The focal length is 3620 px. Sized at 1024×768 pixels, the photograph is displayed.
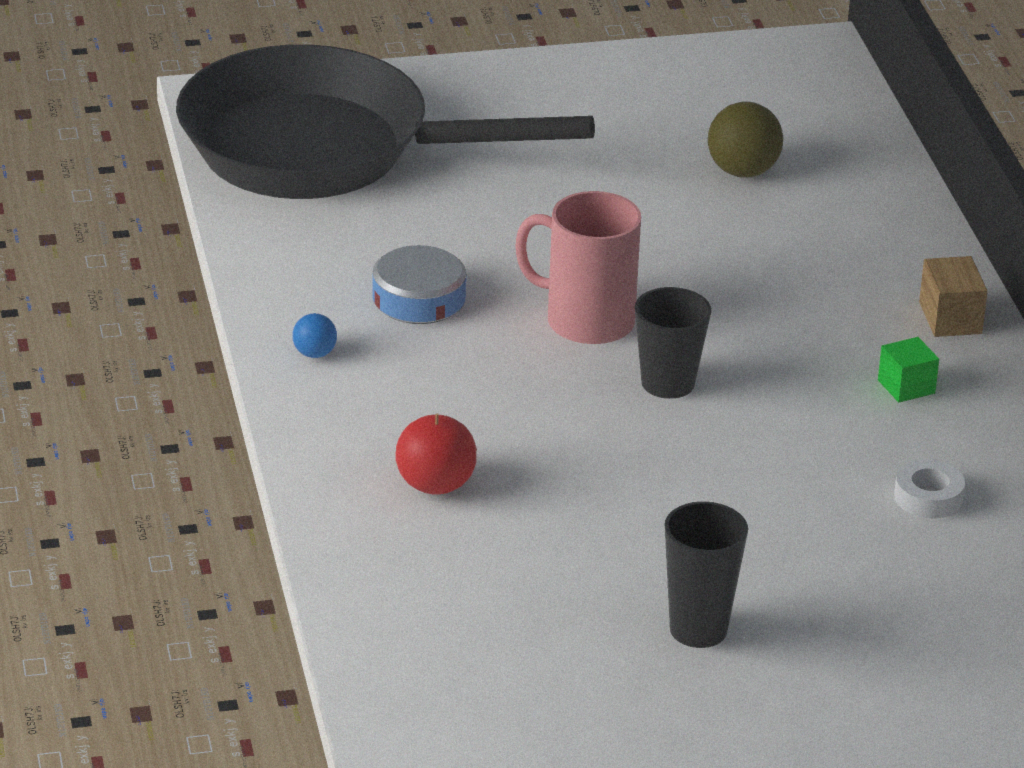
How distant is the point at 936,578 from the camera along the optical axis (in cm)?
298.4

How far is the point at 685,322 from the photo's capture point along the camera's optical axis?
10.472ft

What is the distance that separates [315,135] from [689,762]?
0.96 meters

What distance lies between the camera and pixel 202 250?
3357 millimetres

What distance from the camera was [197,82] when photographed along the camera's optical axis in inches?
138.79

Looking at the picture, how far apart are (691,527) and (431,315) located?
459 millimetres

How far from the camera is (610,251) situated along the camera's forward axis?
125.73 inches

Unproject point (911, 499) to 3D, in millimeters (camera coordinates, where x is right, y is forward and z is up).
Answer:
(336, 3047, -97)

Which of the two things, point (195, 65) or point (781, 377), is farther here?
point (195, 65)

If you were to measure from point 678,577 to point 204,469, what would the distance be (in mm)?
1790

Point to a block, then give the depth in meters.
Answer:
(953, 296), 3.250 meters

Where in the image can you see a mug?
(588, 265)

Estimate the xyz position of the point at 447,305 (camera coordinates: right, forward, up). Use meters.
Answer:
(-0.058, 3.260, 0.071)

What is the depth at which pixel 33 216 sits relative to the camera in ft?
16.55

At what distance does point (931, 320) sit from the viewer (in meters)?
3.28

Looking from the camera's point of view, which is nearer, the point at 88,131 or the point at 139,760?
the point at 139,760

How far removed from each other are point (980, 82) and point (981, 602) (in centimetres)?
256.7

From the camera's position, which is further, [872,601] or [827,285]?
[827,285]

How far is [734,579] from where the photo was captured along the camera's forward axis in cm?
286.8
